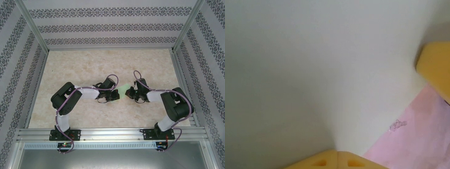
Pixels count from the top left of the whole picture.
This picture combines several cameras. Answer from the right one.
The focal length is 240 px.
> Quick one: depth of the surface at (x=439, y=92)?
~9.8 cm.
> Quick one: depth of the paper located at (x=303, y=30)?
~7.1 cm.
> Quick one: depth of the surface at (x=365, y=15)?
~8.4 cm.
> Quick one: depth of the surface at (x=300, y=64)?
~7.3 cm.
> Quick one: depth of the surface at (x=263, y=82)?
~6.8 cm.
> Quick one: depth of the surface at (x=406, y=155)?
~13.3 cm.
